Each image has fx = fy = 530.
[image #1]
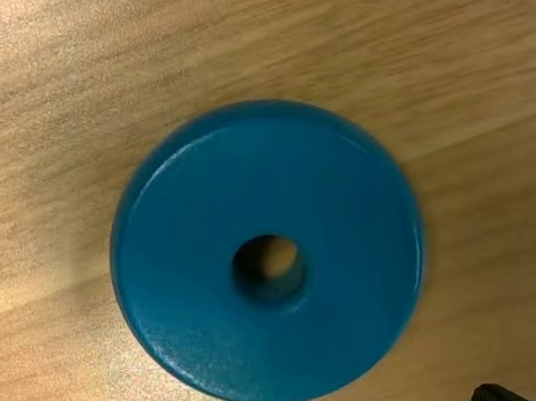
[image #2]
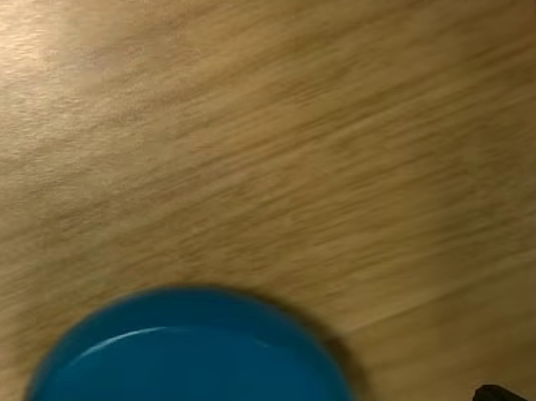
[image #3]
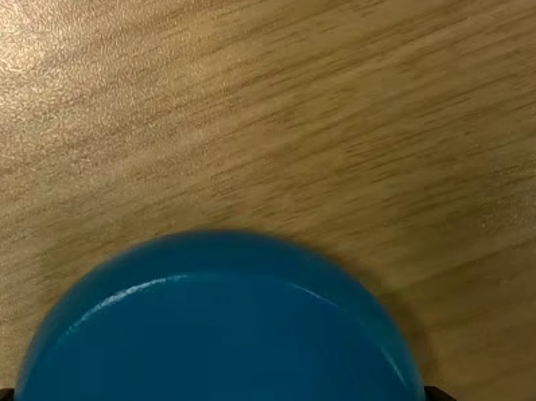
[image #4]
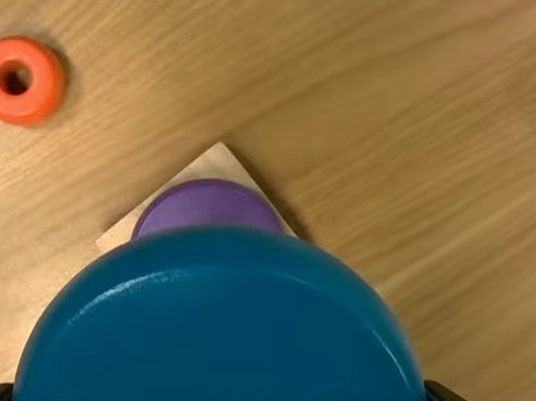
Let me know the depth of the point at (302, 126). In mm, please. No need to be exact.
294 mm
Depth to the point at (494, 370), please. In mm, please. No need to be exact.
318 mm
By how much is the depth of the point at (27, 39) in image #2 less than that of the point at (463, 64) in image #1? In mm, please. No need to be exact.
25 mm
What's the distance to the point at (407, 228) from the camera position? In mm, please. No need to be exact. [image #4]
306 mm
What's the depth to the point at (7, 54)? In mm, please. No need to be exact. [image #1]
113 mm
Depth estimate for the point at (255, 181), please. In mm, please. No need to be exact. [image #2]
102 mm
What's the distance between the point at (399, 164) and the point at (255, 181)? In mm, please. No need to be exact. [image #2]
27 mm
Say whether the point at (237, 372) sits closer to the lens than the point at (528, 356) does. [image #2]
Yes
